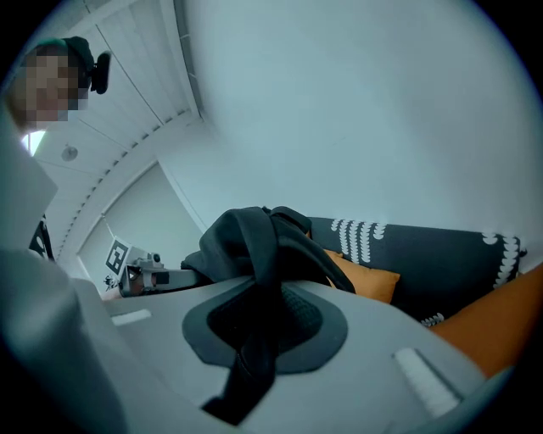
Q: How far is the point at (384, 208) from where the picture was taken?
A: 0.42 m
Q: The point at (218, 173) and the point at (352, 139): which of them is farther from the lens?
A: the point at (218, 173)
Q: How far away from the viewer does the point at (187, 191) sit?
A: 1.88 m
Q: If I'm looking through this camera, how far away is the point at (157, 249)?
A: 1.90 m
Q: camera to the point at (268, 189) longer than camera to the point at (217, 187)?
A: no
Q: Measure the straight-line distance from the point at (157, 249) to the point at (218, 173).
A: 1.82 m
